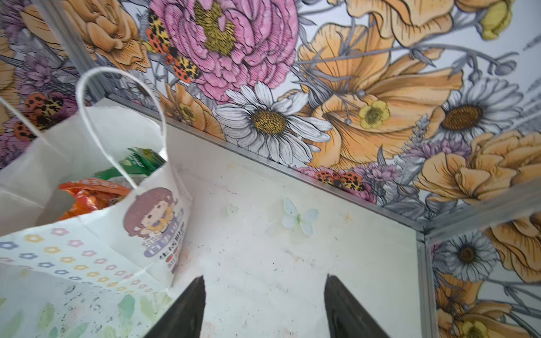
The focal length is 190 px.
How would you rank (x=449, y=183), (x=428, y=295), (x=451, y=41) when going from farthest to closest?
(x=428, y=295) > (x=449, y=183) > (x=451, y=41)

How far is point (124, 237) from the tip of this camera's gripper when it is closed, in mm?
242

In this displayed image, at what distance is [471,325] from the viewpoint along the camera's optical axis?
41.1 cm

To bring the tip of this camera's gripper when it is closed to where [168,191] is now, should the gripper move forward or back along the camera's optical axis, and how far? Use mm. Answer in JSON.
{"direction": "forward", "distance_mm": 181}

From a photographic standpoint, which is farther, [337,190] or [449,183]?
[337,190]

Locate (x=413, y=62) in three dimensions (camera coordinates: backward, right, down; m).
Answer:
(-0.316, 0.248, -0.183)

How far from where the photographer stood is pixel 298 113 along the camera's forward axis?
47.0cm

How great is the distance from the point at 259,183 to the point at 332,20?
0.39 metres

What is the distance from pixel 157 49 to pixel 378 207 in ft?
2.50

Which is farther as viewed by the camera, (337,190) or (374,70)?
(337,190)

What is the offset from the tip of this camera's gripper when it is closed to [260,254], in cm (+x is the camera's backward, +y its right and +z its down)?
(-37.3, -1.1, 12.3)

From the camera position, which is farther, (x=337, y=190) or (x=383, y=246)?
(x=337, y=190)

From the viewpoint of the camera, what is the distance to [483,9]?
252mm

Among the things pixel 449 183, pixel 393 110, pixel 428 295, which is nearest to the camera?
pixel 393 110

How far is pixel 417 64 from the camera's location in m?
0.32

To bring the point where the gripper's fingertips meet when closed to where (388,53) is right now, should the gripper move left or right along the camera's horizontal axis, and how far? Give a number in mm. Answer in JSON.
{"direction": "right", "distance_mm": 211}

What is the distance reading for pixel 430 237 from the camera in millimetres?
574

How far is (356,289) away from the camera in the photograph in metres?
0.45

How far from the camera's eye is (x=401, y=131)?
0.41 m

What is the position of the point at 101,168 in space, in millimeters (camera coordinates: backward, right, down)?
(-326, -282, -18)

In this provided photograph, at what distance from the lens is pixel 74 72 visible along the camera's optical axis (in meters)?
0.61

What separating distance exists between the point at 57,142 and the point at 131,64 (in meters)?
0.42

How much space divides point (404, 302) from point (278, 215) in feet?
1.17

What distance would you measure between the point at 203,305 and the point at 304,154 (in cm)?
51.1

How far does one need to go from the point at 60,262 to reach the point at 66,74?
2.166ft

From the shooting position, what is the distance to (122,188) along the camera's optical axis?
0.882 ft

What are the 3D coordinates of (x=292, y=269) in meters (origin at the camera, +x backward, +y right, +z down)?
(-0.458, 0.067, 0.205)
